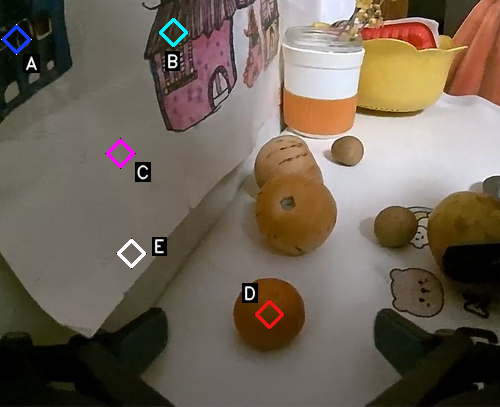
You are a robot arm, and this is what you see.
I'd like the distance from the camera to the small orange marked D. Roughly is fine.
0.15 m.
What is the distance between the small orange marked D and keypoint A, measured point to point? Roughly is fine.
0.14 m.
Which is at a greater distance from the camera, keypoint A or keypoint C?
Keypoint C.
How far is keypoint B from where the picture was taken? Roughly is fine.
0.16 m.
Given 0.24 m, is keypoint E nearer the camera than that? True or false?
True.
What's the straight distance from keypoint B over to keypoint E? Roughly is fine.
0.10 m.
